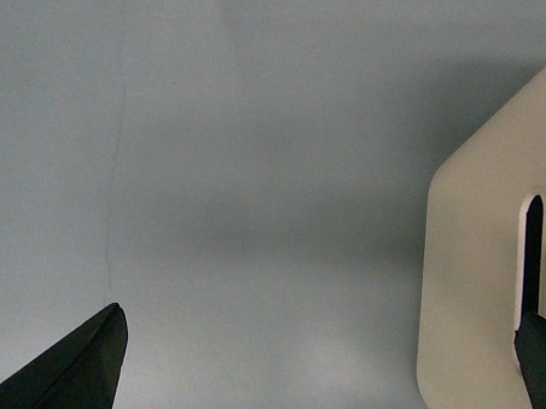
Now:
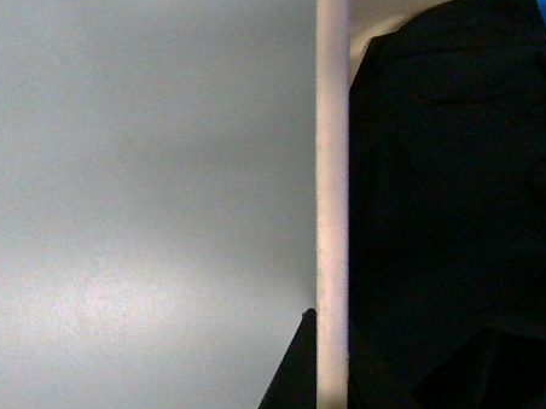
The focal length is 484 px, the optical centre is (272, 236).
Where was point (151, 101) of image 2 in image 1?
[296, 148]
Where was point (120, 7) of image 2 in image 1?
[276, 74]
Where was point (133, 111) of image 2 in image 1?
[280, 155]
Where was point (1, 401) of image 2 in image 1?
[135, 401]
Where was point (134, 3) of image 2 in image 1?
[288, 71]
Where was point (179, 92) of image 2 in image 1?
[320, 142]
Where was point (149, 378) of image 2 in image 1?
[274, 388]
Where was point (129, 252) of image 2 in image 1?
[267, 272]
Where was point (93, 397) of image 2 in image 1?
[221, 403]
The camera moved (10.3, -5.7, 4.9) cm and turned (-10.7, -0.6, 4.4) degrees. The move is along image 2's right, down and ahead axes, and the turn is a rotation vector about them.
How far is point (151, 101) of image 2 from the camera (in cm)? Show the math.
Same point in image 1: (296, 148)
Lens distortion: small
Without the rotation = (296, 148) rotated by (10.7, 0.6, -4.4) degrees = (292, 48)
Disparity in x = 292 - 151 = 141 px
Pixels from centre = 292 - 272 = 20 px
Depth = (focal length · move right - pixels from centre · move ahead) / disparity = (484 · 10.3 - 20 · 4.9) / 141 = (4985.2 - 98) / 141 = 4887.2 / 141 = 34.7 cm
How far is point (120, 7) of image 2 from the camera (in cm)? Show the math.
Same point in image 1: (276, 74)
Lens distortion: small
Without the rotation = (276, 74) rotated by (10.7, 0.6, -4.4) degrees = (264, -34)
Disparity in x = 264 - 120 = 144 px
Pixels from centre = 264 - 272 = -8 px
Depth = (focal length · move right - pixels from centre · move ahead) / disparity = (484 · 10.3 - (-8) · 4.9) / 144 = (4985.2 - (-39.2)) / 144 = 5024.4 / 144 = 34.9 cm
